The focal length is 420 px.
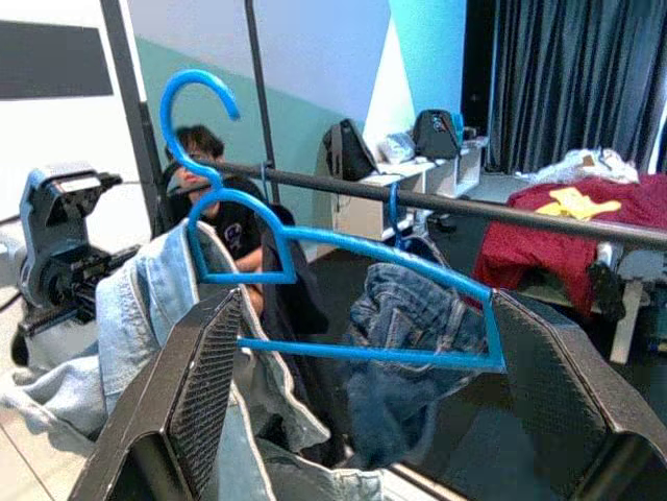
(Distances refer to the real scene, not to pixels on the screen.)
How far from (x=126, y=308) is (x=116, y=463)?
248mm

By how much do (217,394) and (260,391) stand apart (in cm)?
25.7

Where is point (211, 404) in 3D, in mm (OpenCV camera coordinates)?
(-24, 32, 82)

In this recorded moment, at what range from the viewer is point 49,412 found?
29.7 cm

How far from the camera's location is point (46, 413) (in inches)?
11.69

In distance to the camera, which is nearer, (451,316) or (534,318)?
(534,318)

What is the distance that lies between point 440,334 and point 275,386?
18.4 cm

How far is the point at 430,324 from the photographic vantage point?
422 millimetres

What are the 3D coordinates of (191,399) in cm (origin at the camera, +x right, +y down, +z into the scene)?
(-2.6, 2.8, 7.5)

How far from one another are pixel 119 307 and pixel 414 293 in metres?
0.27

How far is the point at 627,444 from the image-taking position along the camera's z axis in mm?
64

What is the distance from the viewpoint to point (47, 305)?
0.35 metres

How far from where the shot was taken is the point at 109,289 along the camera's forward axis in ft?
0.95

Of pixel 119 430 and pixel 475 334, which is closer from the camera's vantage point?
pixel 119 430

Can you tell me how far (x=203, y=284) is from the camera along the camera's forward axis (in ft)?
0.93

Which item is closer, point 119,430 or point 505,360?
point 119,430

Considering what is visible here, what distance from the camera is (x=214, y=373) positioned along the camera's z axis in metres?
0.09
